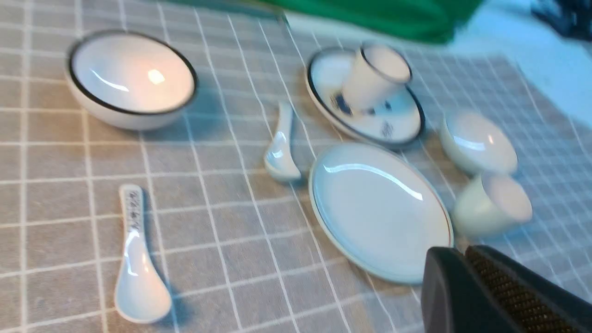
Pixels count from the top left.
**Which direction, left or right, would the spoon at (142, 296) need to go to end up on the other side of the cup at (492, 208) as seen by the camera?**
Right.

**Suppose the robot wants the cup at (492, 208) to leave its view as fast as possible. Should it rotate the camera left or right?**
Left.

